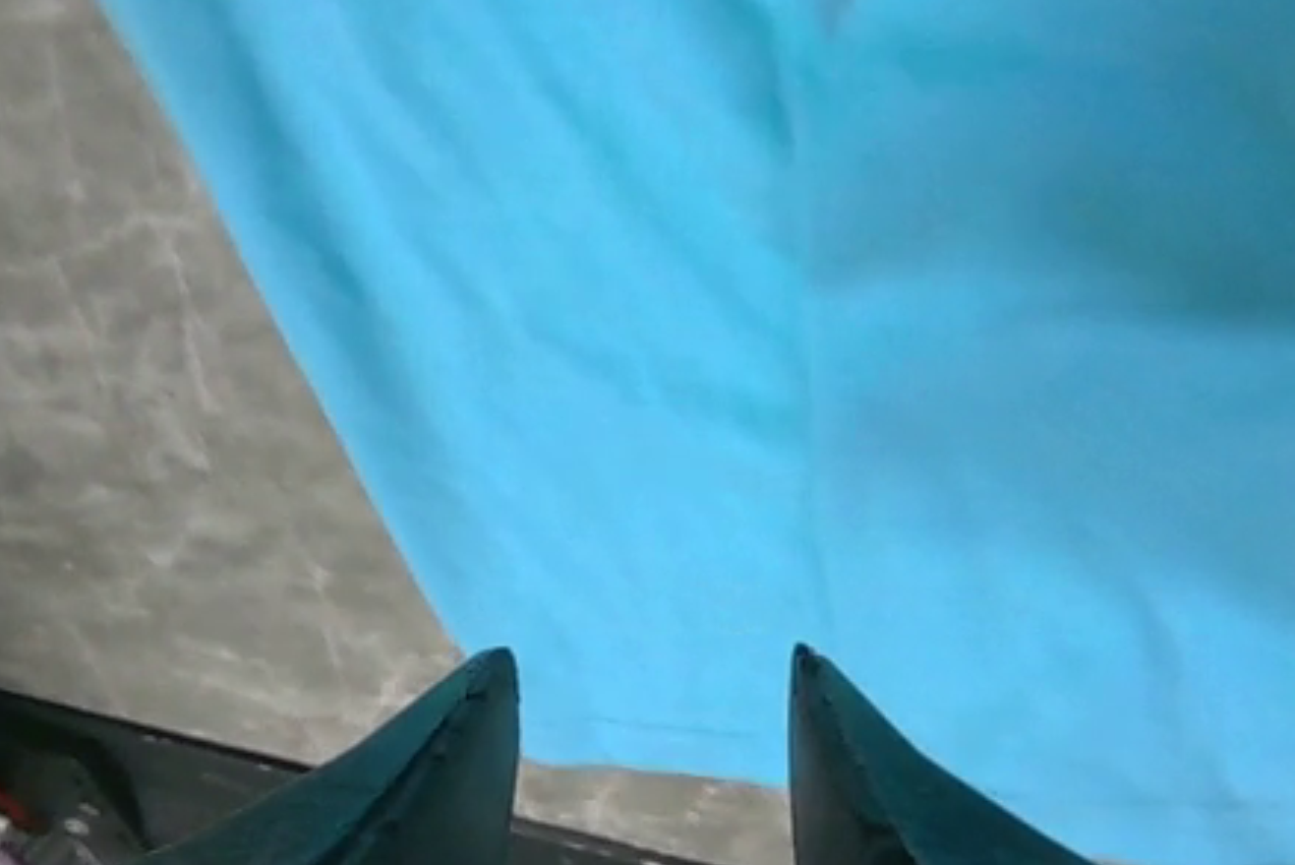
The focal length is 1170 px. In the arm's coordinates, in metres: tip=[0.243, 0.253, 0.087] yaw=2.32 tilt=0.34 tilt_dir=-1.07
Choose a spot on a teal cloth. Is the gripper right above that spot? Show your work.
Teal cloth: at (939, 258)
Spot straight below the gripper: (807, 341)
Offset right in the image ≈ 0.020 m
Offset up in the image ≈ 0.021 m
Image right, in the arm's axes = (cos(yaw), sin(yaw)) = (cos(2.32), sin(2.32)) = (-0.681, 0.732)
Image up, in the arm's axes = (-sin(yaw), cos(yaw)) = (-0.732, -0.681)
Move = offset right × image right + offset up × image up = 0.020 × (-0.681, 0.732) + 0.021 × (-0.732, -0.681) = (-0.029, 0.000) m
Target = tip + move = (0.243, 0.253) + (-0.029, 0.000) = (0.214, 0.253) m
Length of the move = √((-0.029)² + 0.000²) = 0.029 m
Lined up (within 0.02 m)? 0.029 ≥ 0.02, so no
